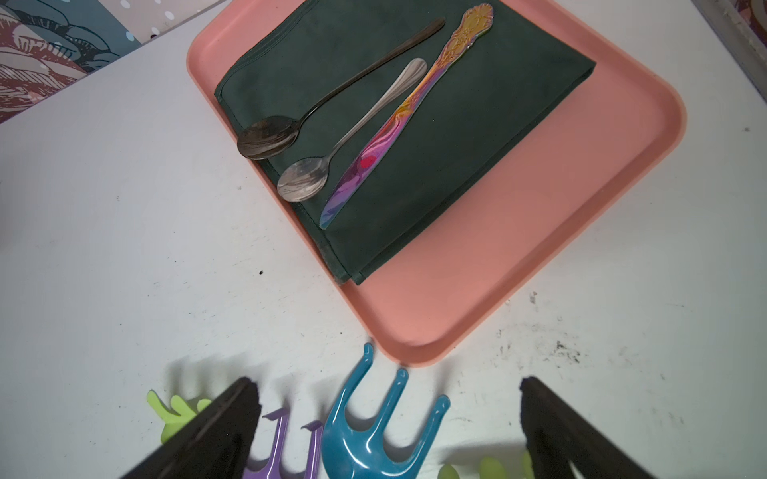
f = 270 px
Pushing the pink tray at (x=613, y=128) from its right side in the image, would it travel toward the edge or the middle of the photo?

the middle

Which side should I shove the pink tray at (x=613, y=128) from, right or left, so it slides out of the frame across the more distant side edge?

right

